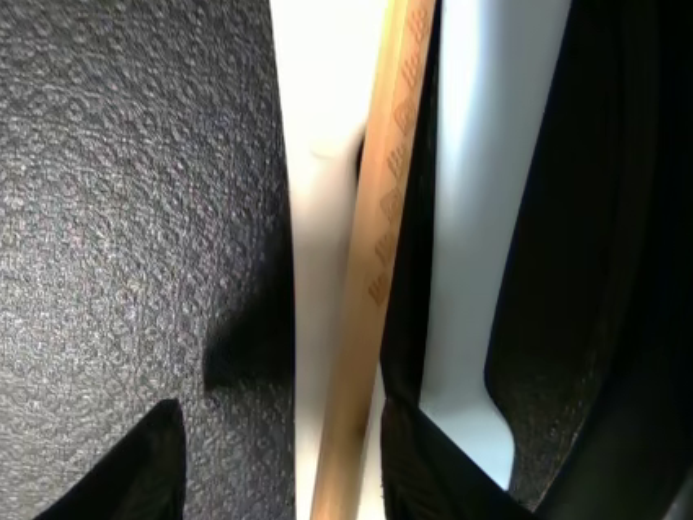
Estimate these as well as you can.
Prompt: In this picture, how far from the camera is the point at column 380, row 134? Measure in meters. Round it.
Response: Roughly 0.09 m from the viewpoint.

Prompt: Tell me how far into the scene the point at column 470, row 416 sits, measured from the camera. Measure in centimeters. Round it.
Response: Estimated at 11 cm.

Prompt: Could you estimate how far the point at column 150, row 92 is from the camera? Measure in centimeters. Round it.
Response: 9 cm from the camera.

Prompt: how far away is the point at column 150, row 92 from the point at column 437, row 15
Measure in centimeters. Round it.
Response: Straight line: 5 cm.

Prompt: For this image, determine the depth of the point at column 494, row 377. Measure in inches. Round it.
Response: It's 4 in away.

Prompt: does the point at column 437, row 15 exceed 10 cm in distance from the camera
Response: no

